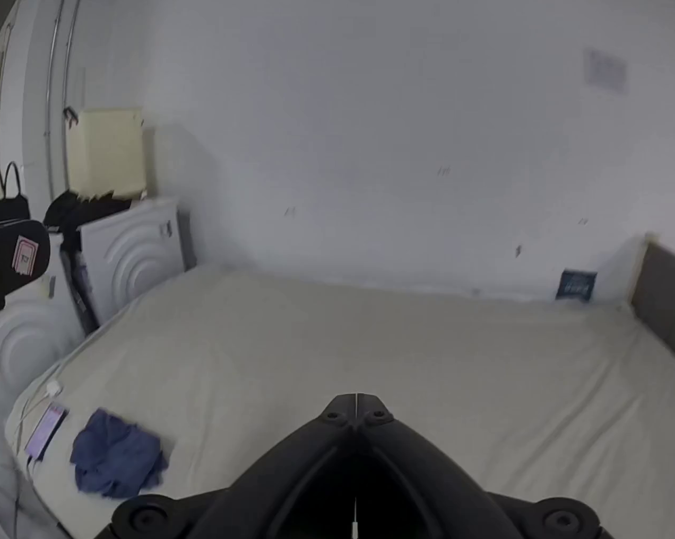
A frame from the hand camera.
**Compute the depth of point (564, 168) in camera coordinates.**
903 mm

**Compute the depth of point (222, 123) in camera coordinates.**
1273 mm

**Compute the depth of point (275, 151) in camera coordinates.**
1246 mm

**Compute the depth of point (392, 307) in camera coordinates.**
1018 mm

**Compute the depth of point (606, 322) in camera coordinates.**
806 mm

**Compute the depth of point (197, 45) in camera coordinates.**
1161 mm

